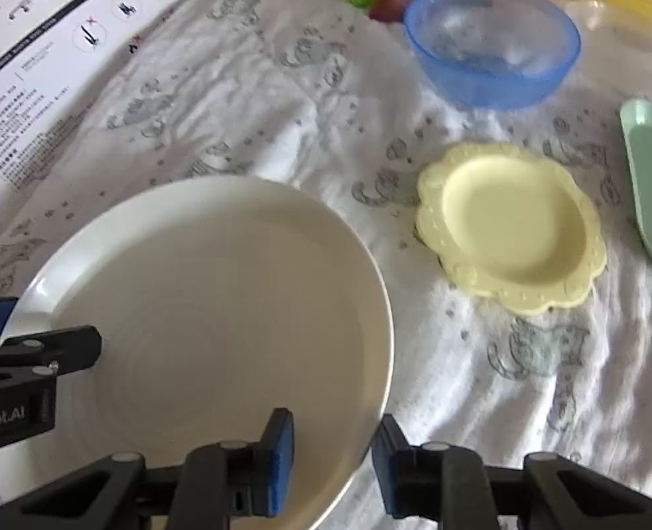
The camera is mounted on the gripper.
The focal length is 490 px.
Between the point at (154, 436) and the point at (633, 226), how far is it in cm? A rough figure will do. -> 25 centimeters.
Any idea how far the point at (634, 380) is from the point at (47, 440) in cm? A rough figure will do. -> 25 centimeters.
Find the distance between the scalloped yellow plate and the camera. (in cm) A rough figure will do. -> 23 centimeters.
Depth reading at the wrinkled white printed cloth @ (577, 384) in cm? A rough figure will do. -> 19 centimeters.
